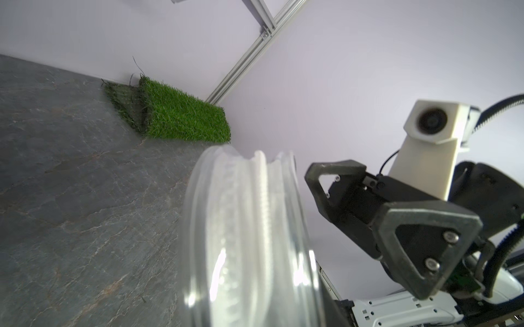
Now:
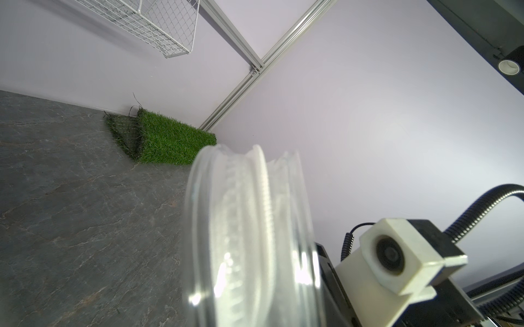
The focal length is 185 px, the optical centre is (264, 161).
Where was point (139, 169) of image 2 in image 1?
[148, 145]
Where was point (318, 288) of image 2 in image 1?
on the gripper
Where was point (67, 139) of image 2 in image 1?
[62, 109]
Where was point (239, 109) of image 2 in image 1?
[249, 79]
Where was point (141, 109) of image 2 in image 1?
[143, 77]
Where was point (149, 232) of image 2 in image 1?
[166, 213]
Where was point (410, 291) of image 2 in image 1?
moved
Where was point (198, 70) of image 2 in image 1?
[205, 29]
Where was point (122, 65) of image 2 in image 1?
[117, 20]
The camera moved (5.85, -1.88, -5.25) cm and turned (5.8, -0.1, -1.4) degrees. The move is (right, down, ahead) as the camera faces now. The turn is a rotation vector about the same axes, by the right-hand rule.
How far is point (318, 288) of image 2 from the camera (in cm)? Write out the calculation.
Same point in image 1: it moves with the camera, so can't triangulate
Depth by eye ≈ 6.8 cm
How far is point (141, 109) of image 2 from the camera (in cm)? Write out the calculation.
Same point in image 1: (143, 77)
Lens distortion: small, but non-square pixels can throw off triangulation
Depth by eye ≈ 56.5 cm
